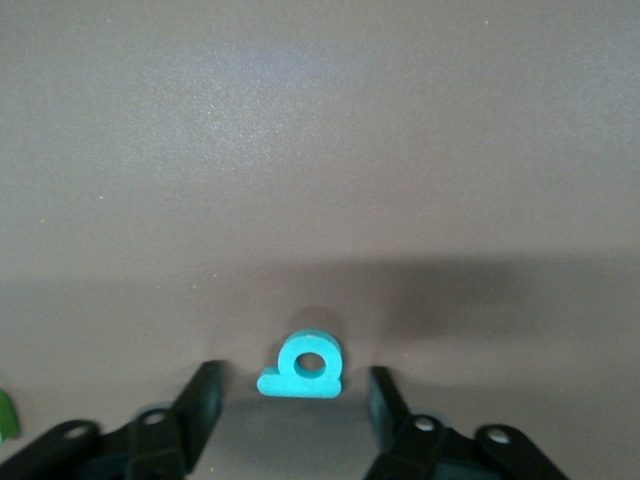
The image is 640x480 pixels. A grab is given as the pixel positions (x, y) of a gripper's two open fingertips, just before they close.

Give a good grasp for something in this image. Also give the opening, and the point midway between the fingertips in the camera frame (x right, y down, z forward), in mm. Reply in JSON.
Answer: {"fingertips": [[300, 301], [302, 414]], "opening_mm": 47, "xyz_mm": [-8, 46, 152]}

